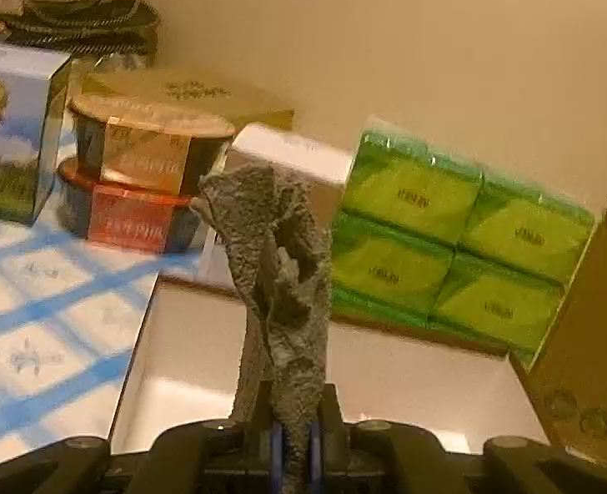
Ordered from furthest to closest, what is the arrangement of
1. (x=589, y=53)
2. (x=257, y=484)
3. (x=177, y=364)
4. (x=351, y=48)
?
(x=351, y=48) → (x=589, y=53) → (x=177, y=364) → (x=257, y=484)

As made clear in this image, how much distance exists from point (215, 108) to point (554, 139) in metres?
0.648

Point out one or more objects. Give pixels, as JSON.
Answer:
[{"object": "grey cloth", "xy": [273, 248]}]

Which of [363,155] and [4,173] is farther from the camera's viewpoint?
[4,173]

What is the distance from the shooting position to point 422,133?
4.011ft

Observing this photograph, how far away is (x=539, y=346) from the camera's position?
651 millimetres

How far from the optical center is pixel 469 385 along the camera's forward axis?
1.916 feet

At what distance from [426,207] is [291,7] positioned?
828 mm

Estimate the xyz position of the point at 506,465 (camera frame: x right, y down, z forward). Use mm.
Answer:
(32, 34, 89)

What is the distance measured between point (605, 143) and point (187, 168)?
77.1cm

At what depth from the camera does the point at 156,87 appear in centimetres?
118.4

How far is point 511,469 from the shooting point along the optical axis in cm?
8.7

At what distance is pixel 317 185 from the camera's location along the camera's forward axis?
66.5cm

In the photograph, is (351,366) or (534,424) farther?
(351,366)

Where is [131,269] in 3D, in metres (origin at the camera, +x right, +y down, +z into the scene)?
(-0.207, 0.027, 0.732)

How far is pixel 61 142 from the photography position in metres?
0.780

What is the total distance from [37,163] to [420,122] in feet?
2.527

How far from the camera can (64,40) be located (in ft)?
3.854
